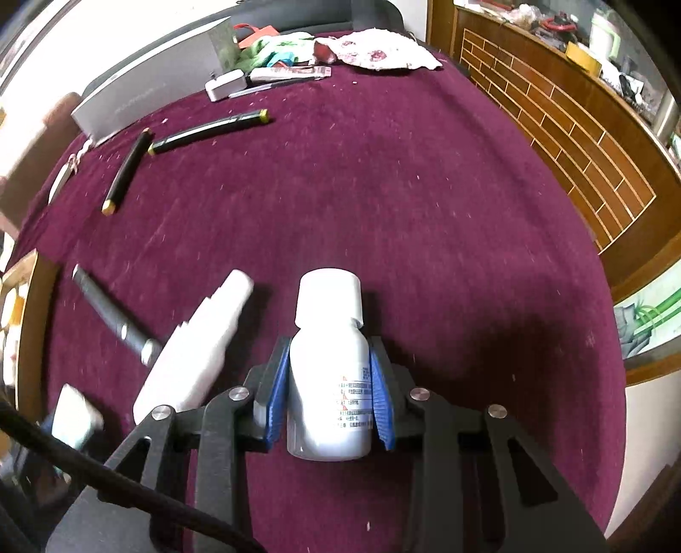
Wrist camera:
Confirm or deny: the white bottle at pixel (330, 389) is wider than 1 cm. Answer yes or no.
Yes

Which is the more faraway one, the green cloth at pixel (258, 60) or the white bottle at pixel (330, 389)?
The green cloth

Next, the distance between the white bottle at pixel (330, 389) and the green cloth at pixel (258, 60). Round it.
43 cm

